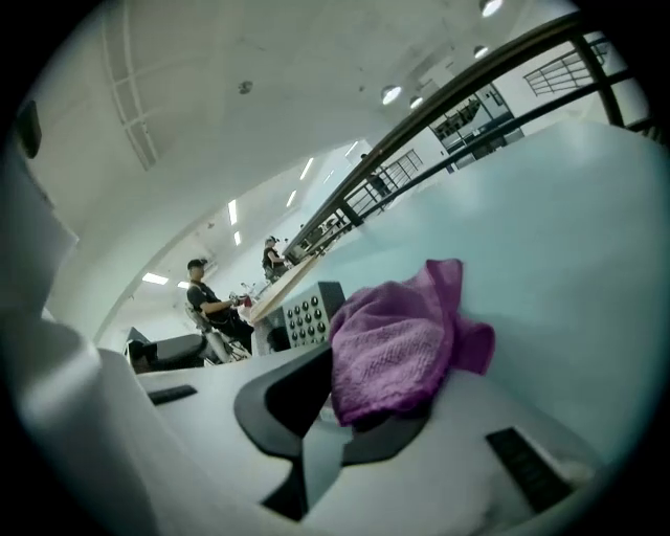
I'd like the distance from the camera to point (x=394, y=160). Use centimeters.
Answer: 480.4 centimeters
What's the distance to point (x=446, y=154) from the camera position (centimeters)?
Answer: 489.5 centimeters
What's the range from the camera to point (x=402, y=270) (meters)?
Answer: 0.272 meters
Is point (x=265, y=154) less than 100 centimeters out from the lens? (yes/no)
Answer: no
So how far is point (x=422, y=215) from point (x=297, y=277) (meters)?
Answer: 1.169 meters
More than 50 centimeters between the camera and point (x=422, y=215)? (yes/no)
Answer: no
